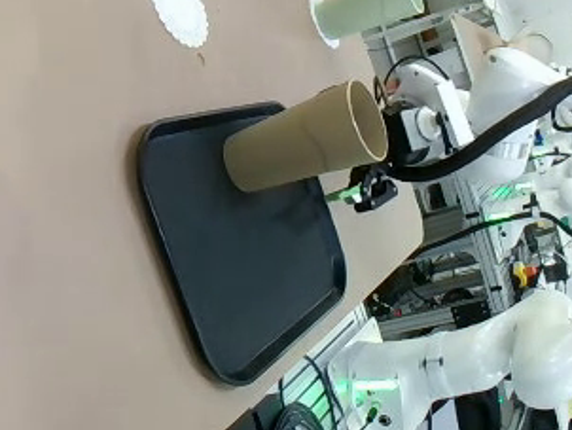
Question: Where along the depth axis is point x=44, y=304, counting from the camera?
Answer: roughly 47.7 cm

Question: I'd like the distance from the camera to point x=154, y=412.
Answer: roughly 54.2 cm

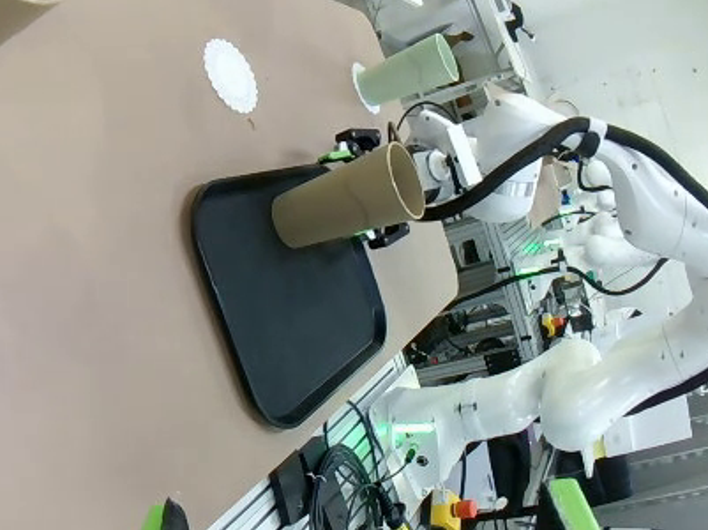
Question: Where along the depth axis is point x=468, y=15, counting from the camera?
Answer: roughly 393.3 cm

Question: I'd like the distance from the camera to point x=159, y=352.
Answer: roughly 52.2 cm

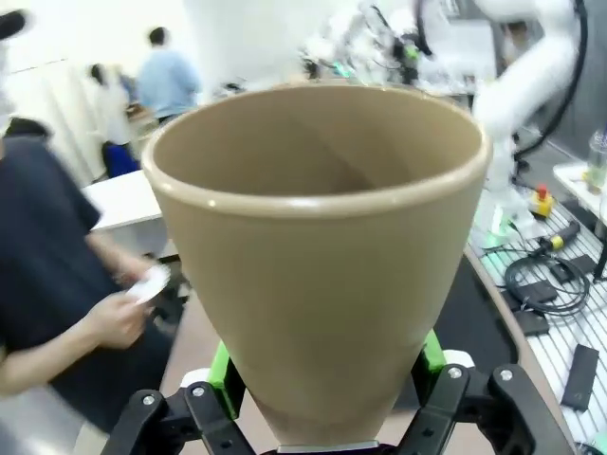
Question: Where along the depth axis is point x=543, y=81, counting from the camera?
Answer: roughly 59.8 cm

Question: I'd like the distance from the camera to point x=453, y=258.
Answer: roughly 6.9 cm

